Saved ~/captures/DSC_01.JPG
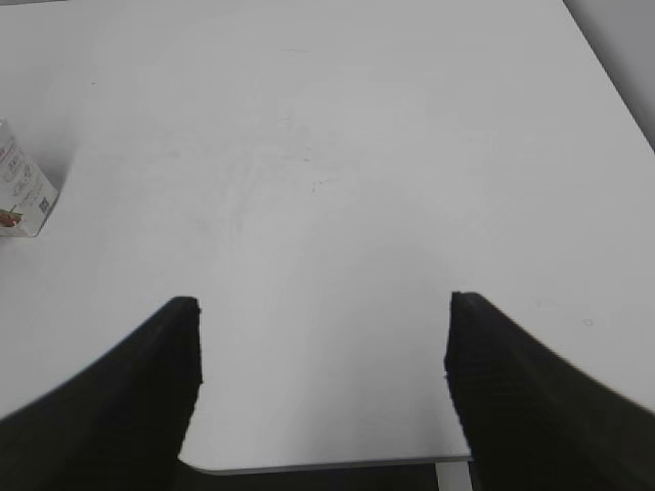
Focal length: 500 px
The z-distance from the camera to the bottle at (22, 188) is 41.1cm.
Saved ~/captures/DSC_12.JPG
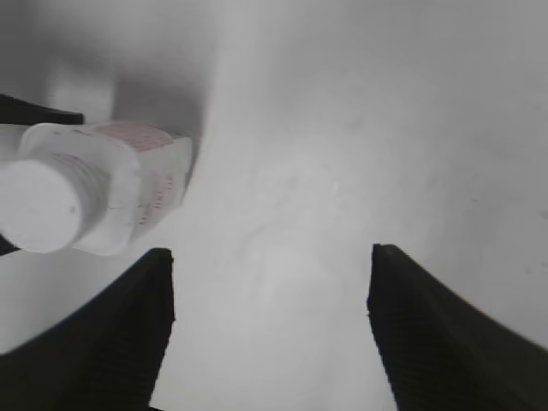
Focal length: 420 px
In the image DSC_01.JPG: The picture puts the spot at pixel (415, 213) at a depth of 42.8cm.
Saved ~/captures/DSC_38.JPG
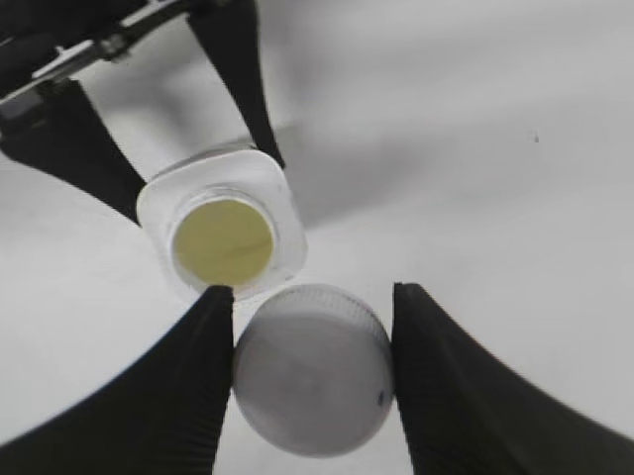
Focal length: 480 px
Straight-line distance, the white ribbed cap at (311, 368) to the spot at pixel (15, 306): 24.1cm.
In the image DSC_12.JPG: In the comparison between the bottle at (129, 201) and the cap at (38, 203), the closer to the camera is the cap.
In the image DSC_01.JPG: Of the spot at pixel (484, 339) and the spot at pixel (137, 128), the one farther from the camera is the spot at pixel (137, 128).
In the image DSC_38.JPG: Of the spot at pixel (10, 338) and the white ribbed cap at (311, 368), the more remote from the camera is the spot at pixel (10, 338).
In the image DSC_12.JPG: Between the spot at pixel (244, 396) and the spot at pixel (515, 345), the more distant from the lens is the spot at pixel (244, 396).
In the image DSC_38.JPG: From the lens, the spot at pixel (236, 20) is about 16.0cm away.
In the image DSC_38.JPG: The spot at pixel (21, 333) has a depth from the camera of 27.9cm.
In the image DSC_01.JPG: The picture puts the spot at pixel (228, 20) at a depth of 62.1cm.
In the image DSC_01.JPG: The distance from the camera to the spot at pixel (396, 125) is 49.5cm.
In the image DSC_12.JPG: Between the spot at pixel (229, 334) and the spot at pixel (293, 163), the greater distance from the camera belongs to the spot at pixel (229, 334).
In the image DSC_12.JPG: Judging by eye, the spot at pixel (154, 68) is 26.9cm from the camera.
